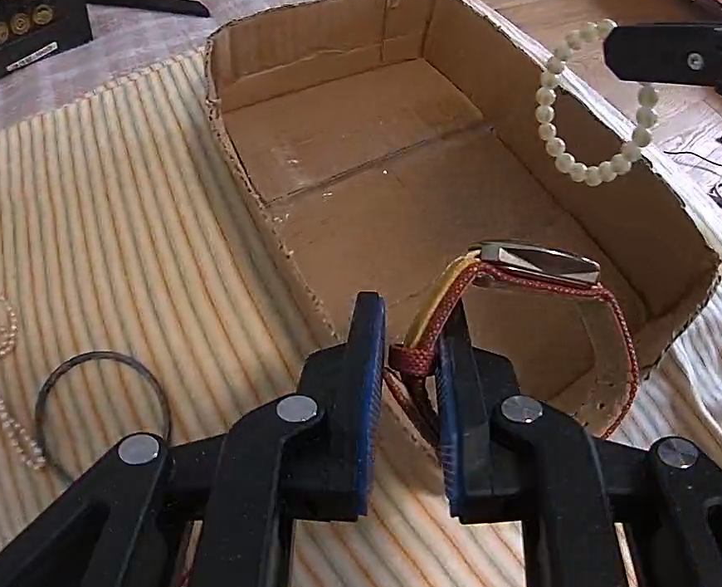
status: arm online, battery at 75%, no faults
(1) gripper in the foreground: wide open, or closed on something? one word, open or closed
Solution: Closed
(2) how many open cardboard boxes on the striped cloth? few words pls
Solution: Just one
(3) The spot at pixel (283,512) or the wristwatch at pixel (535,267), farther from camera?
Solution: Of the spot at pixel (283,512) and the wristwatch at pixel (535,267), the one sitting further away is the wristwatch at pixel (535,267).
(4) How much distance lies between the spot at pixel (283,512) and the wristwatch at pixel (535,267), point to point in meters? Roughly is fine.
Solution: distance from the spot at pixel (283,512) to the wristwatch at pixel (535,267) is roughly 0.07 m
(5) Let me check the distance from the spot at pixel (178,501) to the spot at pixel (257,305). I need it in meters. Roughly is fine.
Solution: The real-world distance between the spot at pixel (178,501) and the spot at pixel (257,305) is approximately 0.18 m.
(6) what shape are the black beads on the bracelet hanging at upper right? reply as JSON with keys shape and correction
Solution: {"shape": "round", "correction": "the beads are off-white, not black"}
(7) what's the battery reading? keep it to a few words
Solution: Battery at 75%
